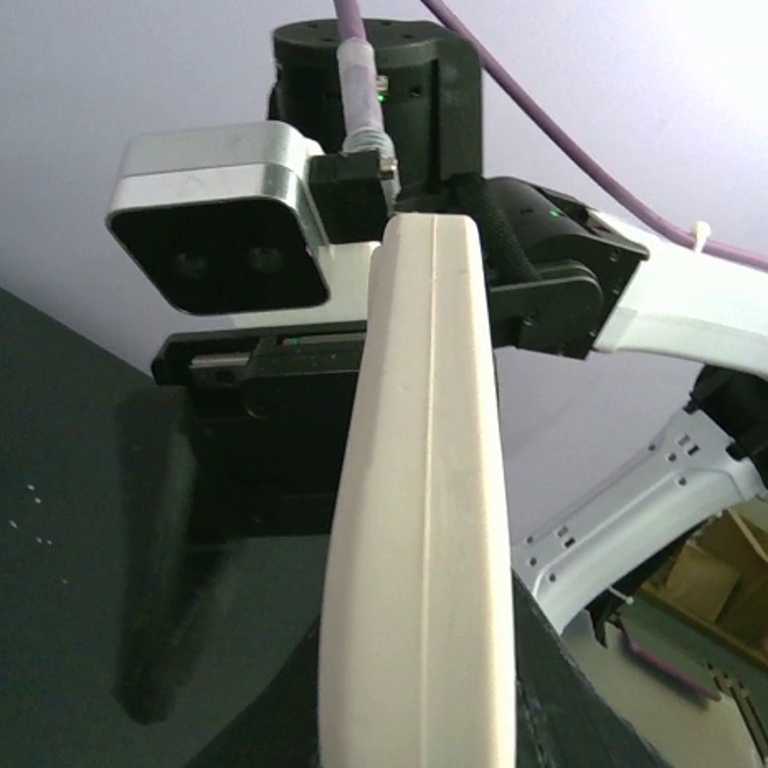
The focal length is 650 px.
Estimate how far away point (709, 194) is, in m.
0.655
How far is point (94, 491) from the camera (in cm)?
52.3
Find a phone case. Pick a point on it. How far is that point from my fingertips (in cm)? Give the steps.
Where the fingertips would meet: pixel (430, 600), depth ≈ 9.6 cm
Phone case: pixel (421, 521), depth ≈ 7.1 cm
Ahead = object depth − fingertip depth = 7.1 − 9.6 = -2.5 cm
Right of the fingertips ≈ -0.1 cm
Down from the fingertips ≈ -1.7 cm
Distance = √(ahead² + right² + down²) = √((-2.5)² + (-0.1)² + (-1.7)²) = 3.0 cm
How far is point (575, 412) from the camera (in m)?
0.752
